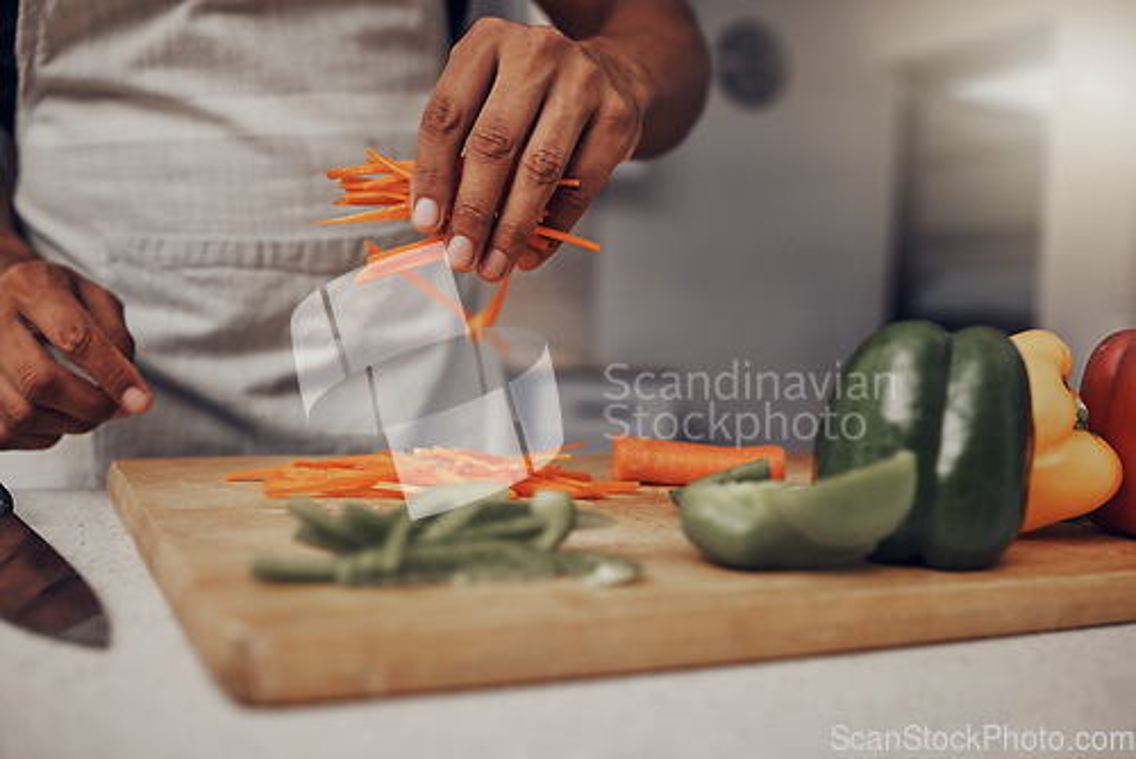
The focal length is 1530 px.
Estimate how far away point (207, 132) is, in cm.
84.6
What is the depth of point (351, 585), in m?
0.52
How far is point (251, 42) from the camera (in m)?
0.84
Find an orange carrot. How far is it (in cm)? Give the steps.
Pixel: (682, 460)
Edge pixels: (612, 460), (782, 460)
Size in pixels = 782 - 612 = 170 px
Physical size ~ 8.3 cm
Depth = focal length * physical size / size in pixels = 1530 * 8.3 / 170 = 74.7 cm
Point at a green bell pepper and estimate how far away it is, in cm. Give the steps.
Pixel: (944, 437)
Edge pixels: (898, 323), (984, 564)
Size in pixels = sqrt((984 - 898)**2 + (564 - 323)**2) = 256 px
Physical size ~ 9.7 cm
Depth = focal length * physical size / size in pixels = 1530 * 9.7 / 256 = 58.0 cm
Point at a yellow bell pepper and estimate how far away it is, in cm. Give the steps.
Pixel: (1062, 439)
Edge pixels: (1041, 330), (1075, 514)
Size in pixels = sqrt((1075 - 1041)**2 + (514 - 330)**2) = 187 px
Physical size ~ 7.9 cm
Depth = focal length * physical size / size in pixels = 1530 * 7.9 / 187 = 64.6 cm
